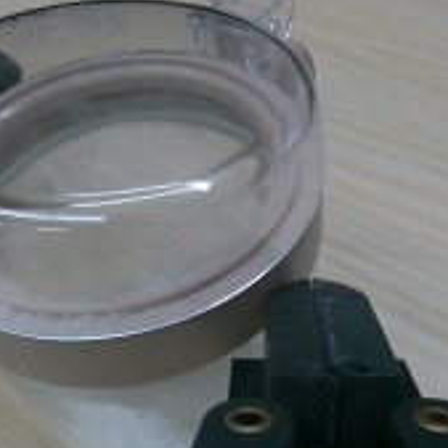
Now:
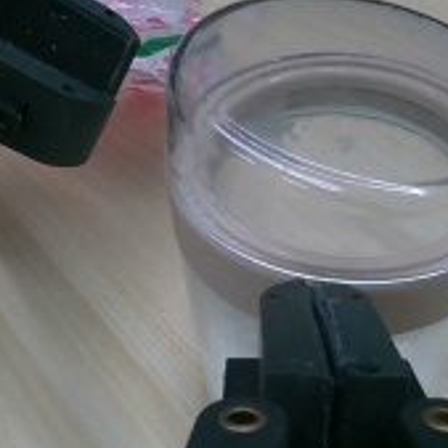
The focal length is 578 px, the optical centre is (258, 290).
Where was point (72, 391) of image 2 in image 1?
out of view
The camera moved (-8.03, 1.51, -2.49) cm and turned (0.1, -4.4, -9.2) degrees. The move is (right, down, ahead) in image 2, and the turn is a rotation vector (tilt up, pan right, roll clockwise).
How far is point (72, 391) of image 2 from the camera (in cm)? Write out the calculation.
In image 1: out of view, so can't triangulate
Depth ≈ 19.7 cm
